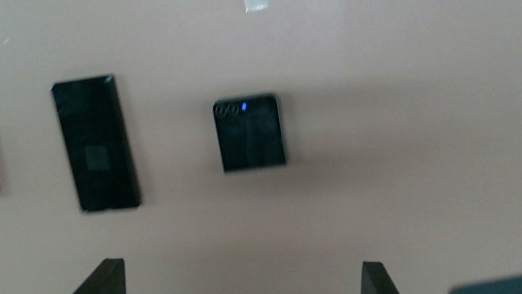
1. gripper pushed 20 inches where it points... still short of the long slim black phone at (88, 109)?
No.
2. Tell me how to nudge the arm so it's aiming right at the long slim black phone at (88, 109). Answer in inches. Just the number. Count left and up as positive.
(7.6, 1.9)
